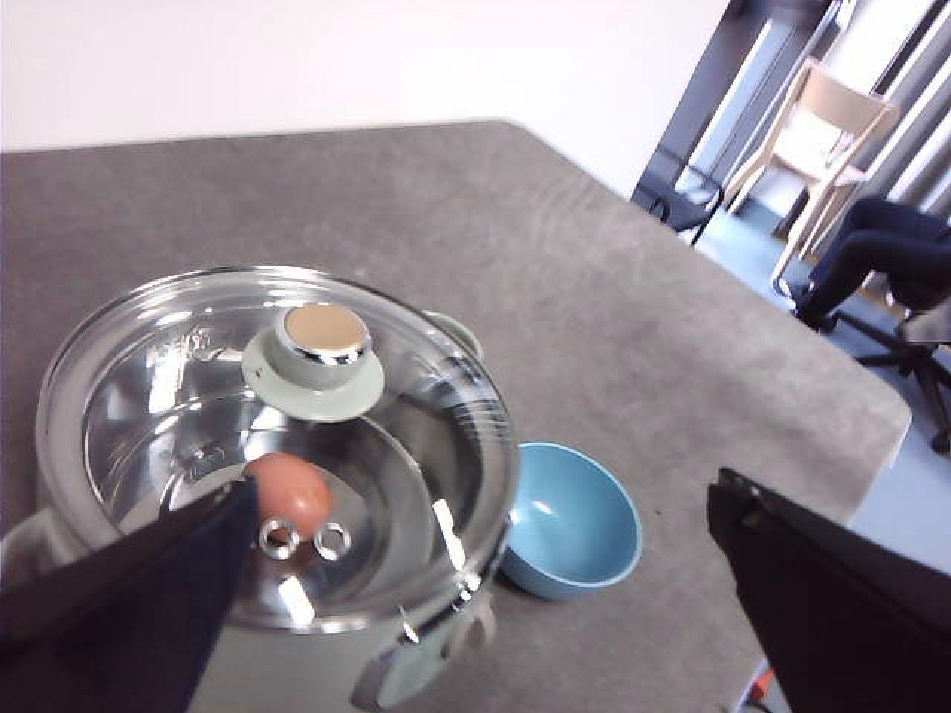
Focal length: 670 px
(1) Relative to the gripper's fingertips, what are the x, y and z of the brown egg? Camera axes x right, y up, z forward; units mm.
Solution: (-105, -48, 237)
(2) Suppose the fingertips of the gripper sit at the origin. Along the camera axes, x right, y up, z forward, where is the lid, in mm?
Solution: (-164, 19, 273)
